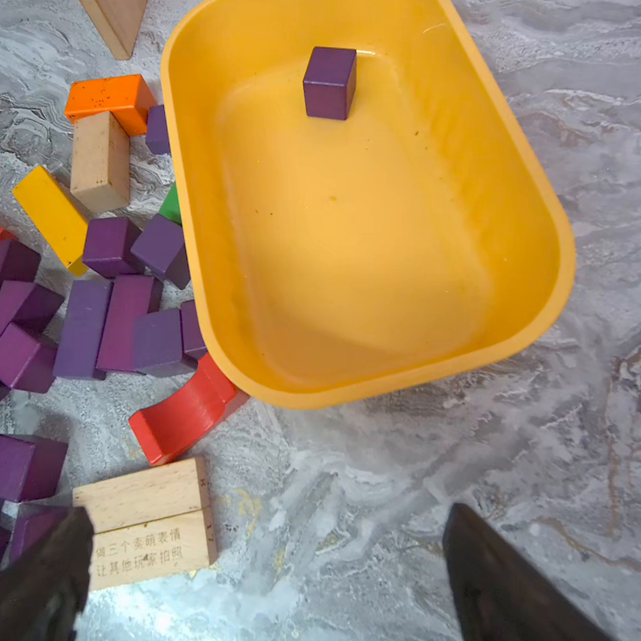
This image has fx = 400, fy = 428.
Query: Robot hand: nearer to the purple cube at (330, 74) or to the yellow-orange storage bin at (382, 243)?
Result: the yellow-orange storage bin
